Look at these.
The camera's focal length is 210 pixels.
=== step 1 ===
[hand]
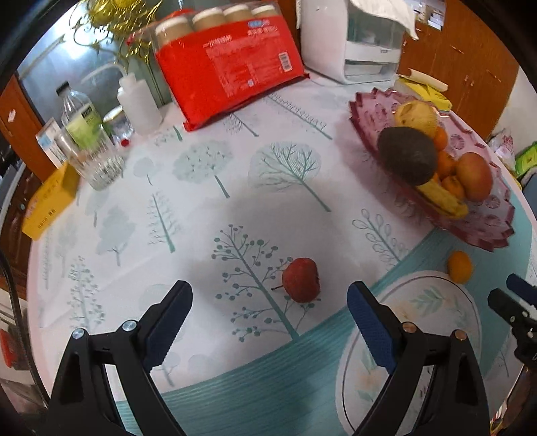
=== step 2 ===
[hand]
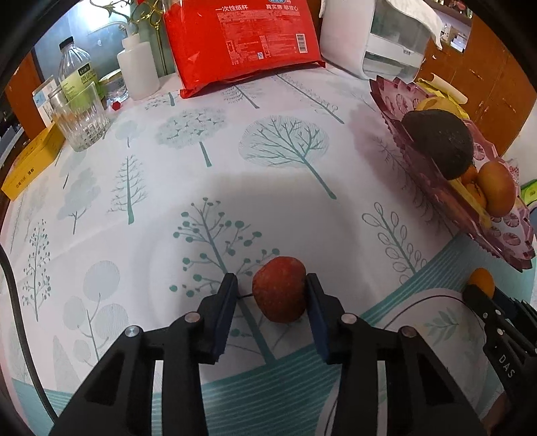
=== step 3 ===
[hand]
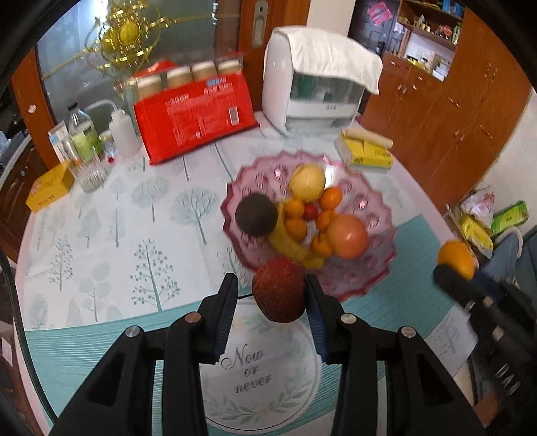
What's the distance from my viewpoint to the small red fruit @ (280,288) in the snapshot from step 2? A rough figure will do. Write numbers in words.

Ninety-seven millimetres

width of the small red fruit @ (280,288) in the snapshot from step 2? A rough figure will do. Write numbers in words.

Twenty-eight millimetres

